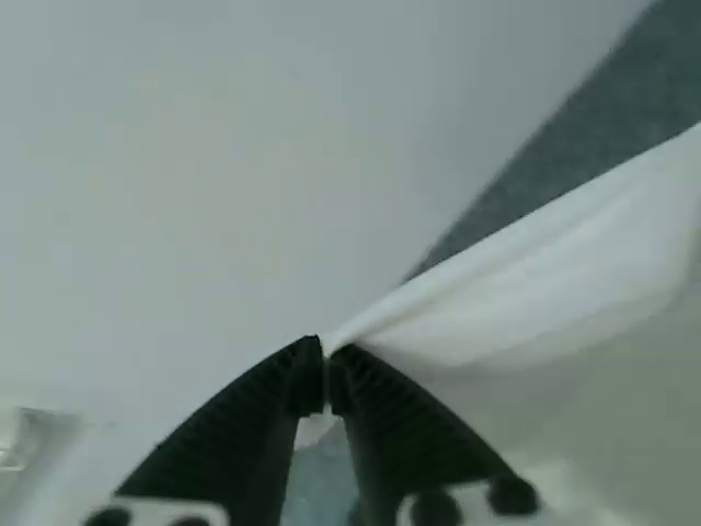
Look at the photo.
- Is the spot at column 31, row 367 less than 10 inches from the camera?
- No
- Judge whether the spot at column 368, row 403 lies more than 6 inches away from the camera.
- No
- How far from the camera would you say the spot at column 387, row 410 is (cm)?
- Roughly 10.1 centimeters from the viewpoint.
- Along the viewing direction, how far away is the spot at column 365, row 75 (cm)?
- Approximately 43.5 centimeters.
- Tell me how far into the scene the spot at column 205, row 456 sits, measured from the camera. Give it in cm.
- That's 8.7 centimeters.
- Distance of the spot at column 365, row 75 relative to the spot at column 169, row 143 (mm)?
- That's roughly 177 millimeters.
